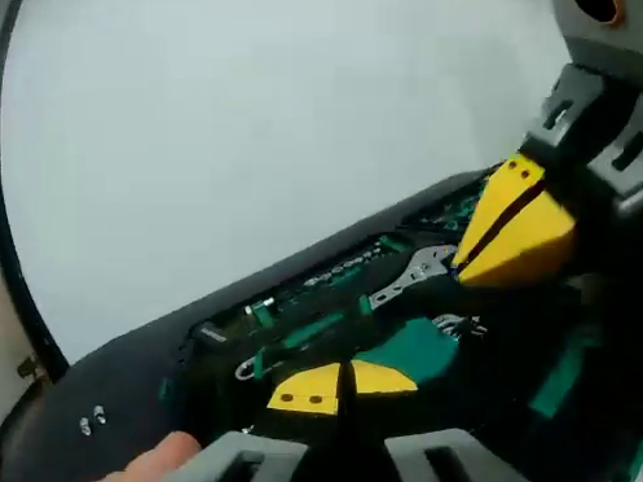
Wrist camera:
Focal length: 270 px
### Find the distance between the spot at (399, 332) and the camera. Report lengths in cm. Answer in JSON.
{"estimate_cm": 15.0}

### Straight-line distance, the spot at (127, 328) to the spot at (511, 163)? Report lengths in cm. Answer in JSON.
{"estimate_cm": 68.7}

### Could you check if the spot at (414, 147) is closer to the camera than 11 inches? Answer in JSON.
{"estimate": false}

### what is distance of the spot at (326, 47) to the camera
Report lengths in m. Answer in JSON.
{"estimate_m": 0.554}

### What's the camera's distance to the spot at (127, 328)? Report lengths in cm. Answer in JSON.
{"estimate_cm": 48.0}

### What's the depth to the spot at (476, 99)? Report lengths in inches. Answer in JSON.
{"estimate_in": 28.7}

